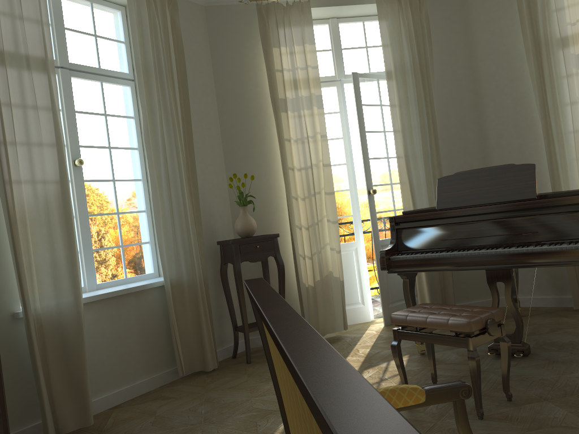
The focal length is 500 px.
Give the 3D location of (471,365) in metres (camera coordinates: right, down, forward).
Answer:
(1.00, 0.82, 2.77)

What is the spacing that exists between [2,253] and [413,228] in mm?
2943

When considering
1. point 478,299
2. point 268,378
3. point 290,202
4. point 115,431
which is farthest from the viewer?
point 478,299

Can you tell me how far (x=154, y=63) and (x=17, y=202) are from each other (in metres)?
1.70

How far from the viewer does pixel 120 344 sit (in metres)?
3.92

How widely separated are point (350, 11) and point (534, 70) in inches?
78.2

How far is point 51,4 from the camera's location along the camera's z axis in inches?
160

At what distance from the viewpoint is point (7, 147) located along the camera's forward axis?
3180mm

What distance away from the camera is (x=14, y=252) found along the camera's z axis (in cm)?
314

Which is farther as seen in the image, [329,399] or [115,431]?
[115,431]

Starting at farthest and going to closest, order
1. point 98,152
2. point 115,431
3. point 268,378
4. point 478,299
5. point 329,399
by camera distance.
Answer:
point 478,299 → point 98,152 → point 268,378 → point 115,431 → point 329,399

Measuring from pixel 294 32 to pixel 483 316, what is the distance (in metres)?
3.42

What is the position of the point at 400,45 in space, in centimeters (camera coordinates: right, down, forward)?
(115, -177, 517)

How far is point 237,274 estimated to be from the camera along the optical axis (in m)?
4.47

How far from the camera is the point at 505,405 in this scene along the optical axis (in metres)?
2.92

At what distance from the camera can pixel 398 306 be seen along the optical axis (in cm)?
540

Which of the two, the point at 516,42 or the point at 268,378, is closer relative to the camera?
the point at 268,378

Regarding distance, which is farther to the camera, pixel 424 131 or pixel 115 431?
pixel 424 131

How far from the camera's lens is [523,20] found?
16.4ft

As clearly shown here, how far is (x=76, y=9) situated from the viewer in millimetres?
4277

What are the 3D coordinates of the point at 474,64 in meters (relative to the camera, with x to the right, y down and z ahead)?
(2.01, -1.67, 5.46)

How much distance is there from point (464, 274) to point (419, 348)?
5.30 feet

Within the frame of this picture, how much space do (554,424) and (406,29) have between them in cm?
399
